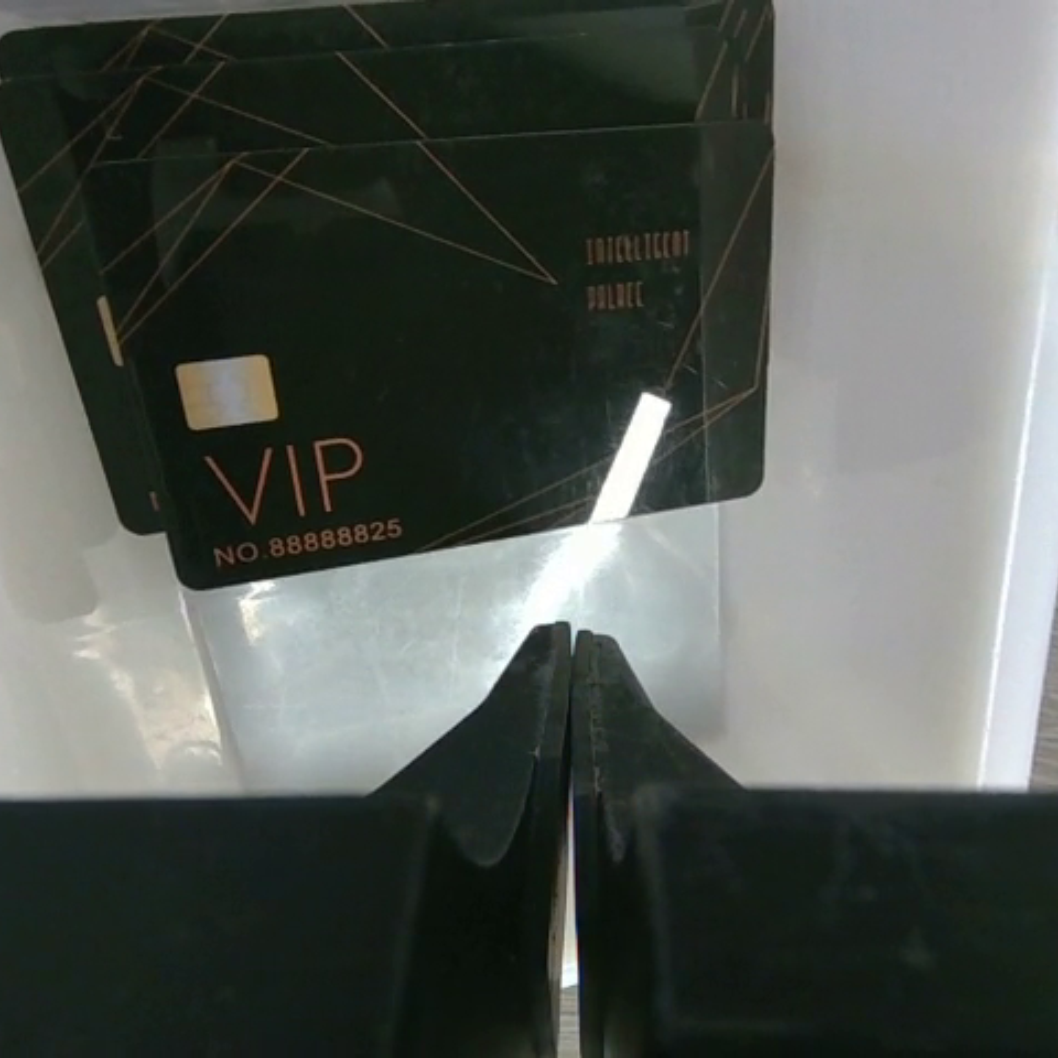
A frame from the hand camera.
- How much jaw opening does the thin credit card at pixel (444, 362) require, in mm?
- 52 mm.
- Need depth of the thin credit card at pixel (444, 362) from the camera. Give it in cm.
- 12.4 cm.
